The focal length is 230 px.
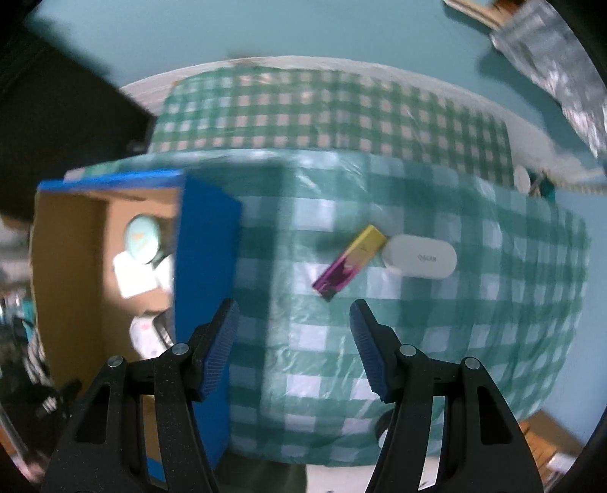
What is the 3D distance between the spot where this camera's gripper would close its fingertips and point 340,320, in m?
0.10

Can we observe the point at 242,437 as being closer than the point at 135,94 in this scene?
Yes

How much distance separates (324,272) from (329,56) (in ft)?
2.01

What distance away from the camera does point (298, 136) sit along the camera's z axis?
1.844 feet

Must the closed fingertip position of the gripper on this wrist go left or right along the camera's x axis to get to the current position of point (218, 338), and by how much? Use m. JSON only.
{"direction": "left", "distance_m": 0.031}

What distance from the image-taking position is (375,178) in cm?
21.0

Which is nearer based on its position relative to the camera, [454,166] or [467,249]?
[467,249]

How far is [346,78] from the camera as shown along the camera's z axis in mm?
516

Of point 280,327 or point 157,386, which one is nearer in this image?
point 157,386

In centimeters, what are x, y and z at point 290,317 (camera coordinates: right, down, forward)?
(-0.3, 6.9, 21.9)

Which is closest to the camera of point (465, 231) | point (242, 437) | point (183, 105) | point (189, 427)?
point (189, 427)

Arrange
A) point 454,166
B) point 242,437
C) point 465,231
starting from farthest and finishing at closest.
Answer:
point 454,166 → point 242,437 → point 465,231

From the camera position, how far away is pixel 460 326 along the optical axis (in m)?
0.20

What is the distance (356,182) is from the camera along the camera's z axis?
0.21m

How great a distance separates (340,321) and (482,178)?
64.7 centimetres

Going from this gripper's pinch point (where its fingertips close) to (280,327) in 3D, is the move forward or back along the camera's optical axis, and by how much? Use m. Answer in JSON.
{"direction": "forward", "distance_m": 0.091}

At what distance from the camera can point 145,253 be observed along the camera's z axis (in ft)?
0.55

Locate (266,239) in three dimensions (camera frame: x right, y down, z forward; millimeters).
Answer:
(-26, -6, 221)

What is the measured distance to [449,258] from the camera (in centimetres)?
18.0

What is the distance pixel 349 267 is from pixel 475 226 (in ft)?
0.51

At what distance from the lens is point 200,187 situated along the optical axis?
0.444 ft

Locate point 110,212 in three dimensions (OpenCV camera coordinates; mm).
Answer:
(-243, -43, 240)

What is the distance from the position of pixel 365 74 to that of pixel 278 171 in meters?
0.54

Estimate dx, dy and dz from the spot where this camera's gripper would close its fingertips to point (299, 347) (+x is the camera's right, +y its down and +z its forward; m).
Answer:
(0.004, 0.066, 0.089)

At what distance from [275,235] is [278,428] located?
0.23 metres

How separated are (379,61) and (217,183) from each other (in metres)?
0.59

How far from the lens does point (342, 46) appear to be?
43.7 cm
